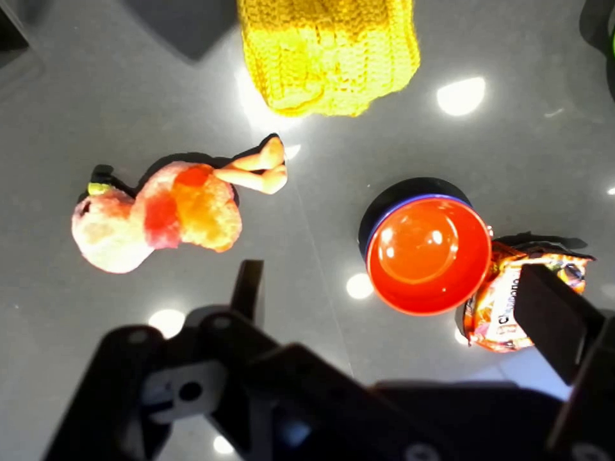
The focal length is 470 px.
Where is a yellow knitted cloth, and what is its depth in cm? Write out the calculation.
Position in the image: (329, 48)
Endpoints: (245, 58), (419, 58)
Apparent size = 419 - 245 = 174 px
Physical size ≈ 16.8 cm
Depth = focal length · physical size / apparent size = 470 · 16.8 / 174 = 45.4 cm
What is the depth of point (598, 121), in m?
0.524
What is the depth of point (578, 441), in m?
0.071
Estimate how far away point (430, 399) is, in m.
0.093
